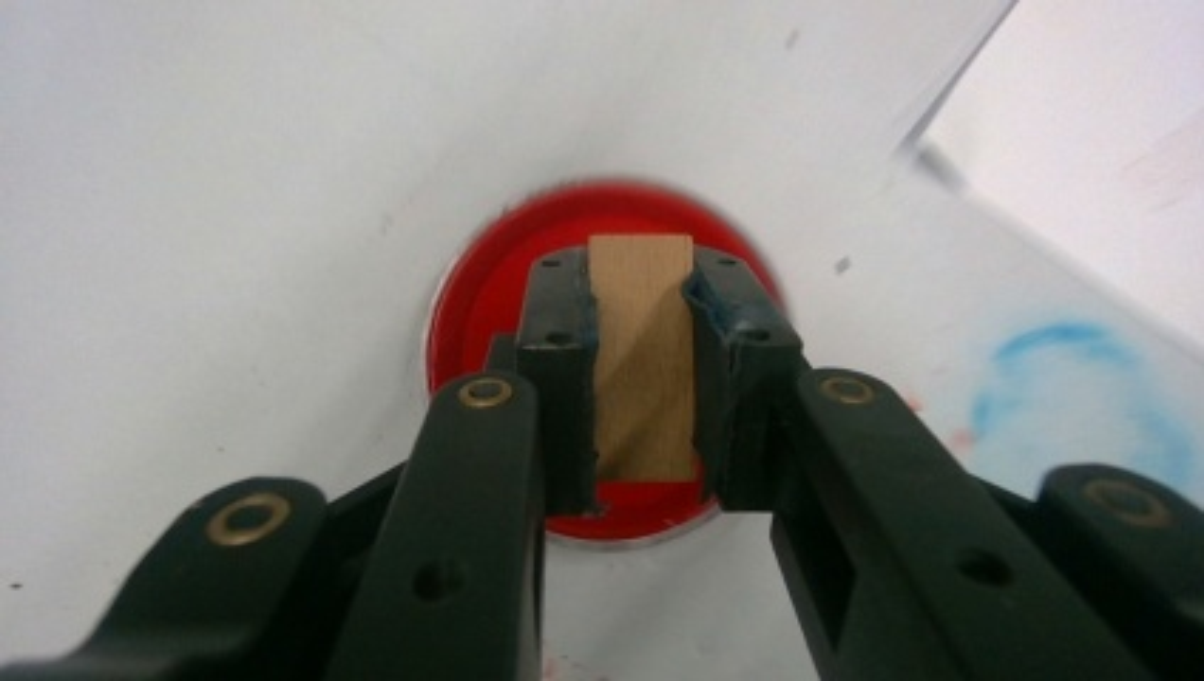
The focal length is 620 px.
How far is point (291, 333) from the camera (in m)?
0.150
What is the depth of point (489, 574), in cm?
5.1
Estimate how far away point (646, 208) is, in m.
0.134
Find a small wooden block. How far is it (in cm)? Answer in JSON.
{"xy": [640, 265], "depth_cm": 9.8}
